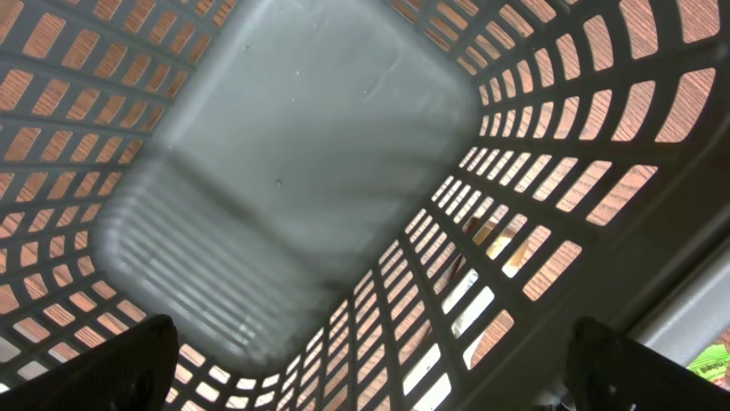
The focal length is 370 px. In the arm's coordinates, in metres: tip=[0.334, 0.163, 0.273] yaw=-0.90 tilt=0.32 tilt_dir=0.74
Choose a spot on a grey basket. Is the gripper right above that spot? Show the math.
Grey basket: pixel (561, 226)
Going straight down, the gripper lands at: (371, 204)
Offset right in the image ≈ 0.081 m
Offset up in the image ≈ 0.019 m (as if seen from straight overhead; perspective puts the point's pixel below the landing spot)
Image right, in the arm's axes = (cos(yaw), sin(yaw)) = (cos(-0.90), sin(-0.90)) = (0.622, -0.783)
Image up, in the arm's axes = (-sin(yaw), cos(yaw)) = (0.783, 0.622)
Move = offset right × image right + offset up × image up = 0.081 × (0.622, -0.783) + 0.019 × (0.783, 0.622) = (0.065, -0.052) m
New position = tip + move = (0.334, 0.163) + (0.065, -0.052) = (0.399, 0.111) m
Length of the move = √(0.065² + (-0.052)²) = 0.083 m
Lined up (within 0.02 m)? 0.083 ≥ 0.02, so no
